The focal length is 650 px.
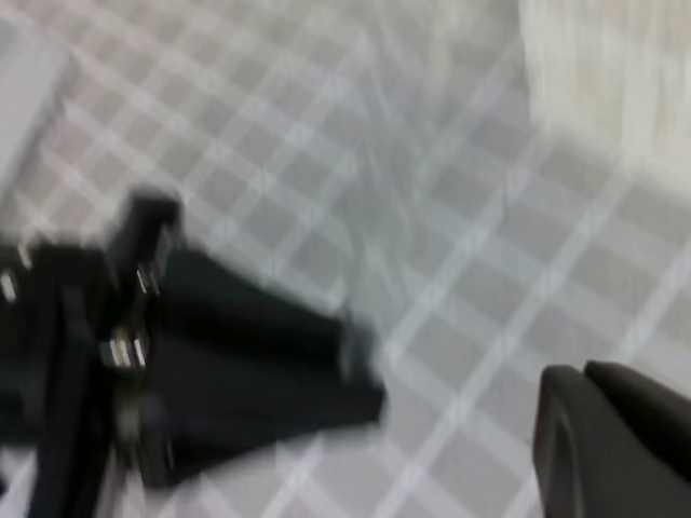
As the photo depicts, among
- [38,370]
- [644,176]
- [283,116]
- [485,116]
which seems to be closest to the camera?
[38,370]

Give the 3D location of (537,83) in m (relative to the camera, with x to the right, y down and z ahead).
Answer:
(0.114, -0.108, 0.371)

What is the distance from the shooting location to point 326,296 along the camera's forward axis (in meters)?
0.387

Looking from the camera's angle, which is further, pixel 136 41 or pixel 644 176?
pixel 136 41

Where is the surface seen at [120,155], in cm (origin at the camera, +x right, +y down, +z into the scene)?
(-15.9, -9.0, 49.1)

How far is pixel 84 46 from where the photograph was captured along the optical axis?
1.829 ft

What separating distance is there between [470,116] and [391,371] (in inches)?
6.54

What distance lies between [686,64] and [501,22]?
0.518 feet

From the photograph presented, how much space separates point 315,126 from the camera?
0.441 m

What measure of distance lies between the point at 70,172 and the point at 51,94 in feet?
0.299

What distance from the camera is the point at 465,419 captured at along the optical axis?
33.3 cm

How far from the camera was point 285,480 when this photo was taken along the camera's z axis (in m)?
0.349

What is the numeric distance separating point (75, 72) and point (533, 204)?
1.294ft

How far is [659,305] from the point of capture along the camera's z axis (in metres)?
0.324

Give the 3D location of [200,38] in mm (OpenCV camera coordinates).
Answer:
(-104, -185, 514)

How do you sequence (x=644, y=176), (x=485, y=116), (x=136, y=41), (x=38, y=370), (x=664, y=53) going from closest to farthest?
(x=38, y=370) < (x=664, y=53) < (x=644, y=176) < (x=485, y=116) < (x=136, y=41)

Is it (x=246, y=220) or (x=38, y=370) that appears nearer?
(x=38, y=370)

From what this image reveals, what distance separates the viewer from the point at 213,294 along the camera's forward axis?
19.5 cm

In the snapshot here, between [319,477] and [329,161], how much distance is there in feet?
0.648

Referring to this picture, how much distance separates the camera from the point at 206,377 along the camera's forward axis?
182 mm

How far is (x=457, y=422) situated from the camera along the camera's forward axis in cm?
33.4

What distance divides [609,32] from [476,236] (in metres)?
0.121
